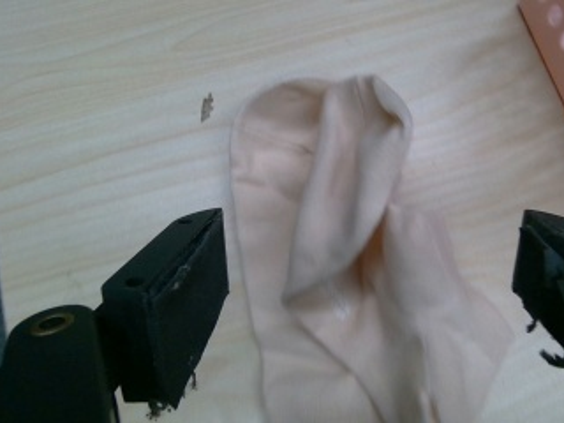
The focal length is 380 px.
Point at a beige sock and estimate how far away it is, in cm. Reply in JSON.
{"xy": [383, 339], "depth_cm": 17.7}
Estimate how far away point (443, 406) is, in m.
0.168
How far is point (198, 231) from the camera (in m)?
0.084
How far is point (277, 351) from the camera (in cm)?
17.5
